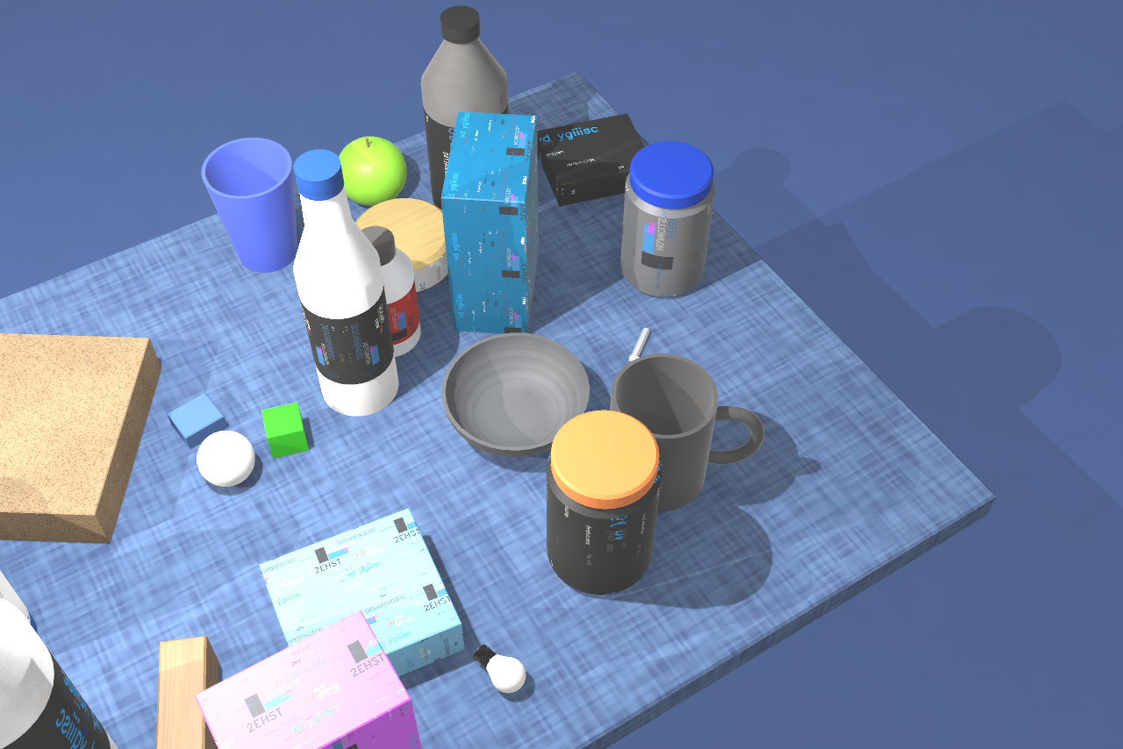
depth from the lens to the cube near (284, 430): 926 millimeters.
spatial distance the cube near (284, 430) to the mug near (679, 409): 291 millimeters.
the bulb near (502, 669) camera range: 815 millimeters.
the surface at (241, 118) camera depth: 2106 millimeters.
